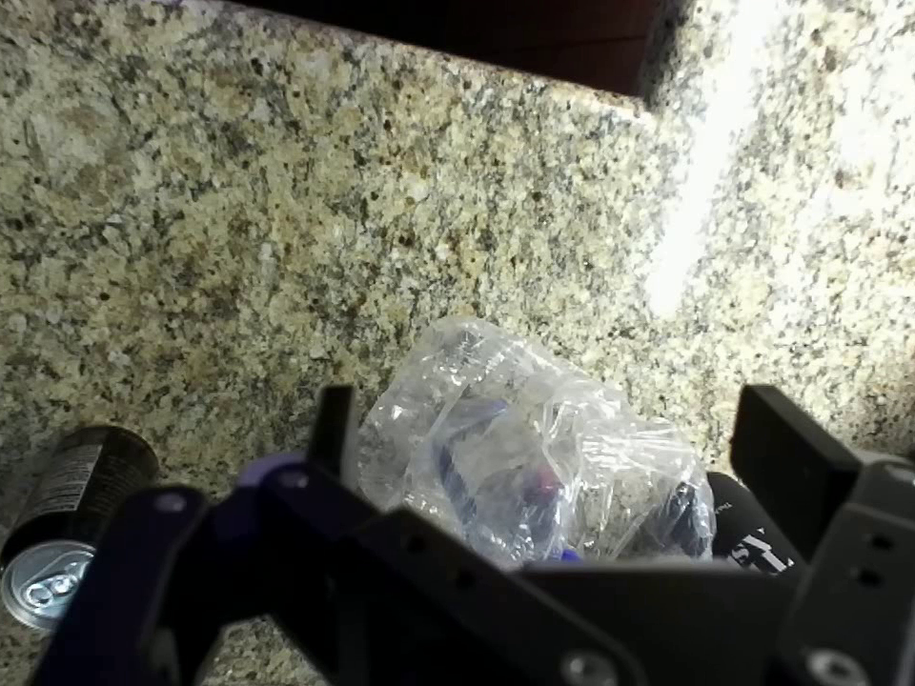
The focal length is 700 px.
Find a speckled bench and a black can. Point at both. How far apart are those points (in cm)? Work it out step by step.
Speckled bench: at (188, 239), depth ~ 42.0 cm
Black can: at (72, 506), depth ~ 35.7 cm
Offset across the image ~ 15.1 cm
Depth offset = 42.0 - 35.7 = 6.3 cm
Straight-line distance = sqrt(offset across the image**2 + depth offset**2) = sqrt(15.1**2 + 6.3**2) = 16.4 cm
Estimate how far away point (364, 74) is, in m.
0.41
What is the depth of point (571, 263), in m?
0.48
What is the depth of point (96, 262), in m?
0.41
